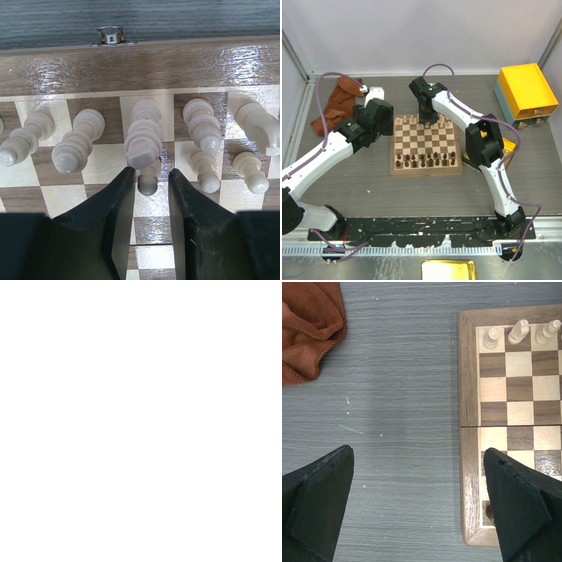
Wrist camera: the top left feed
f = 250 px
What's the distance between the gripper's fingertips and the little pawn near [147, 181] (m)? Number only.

0.011

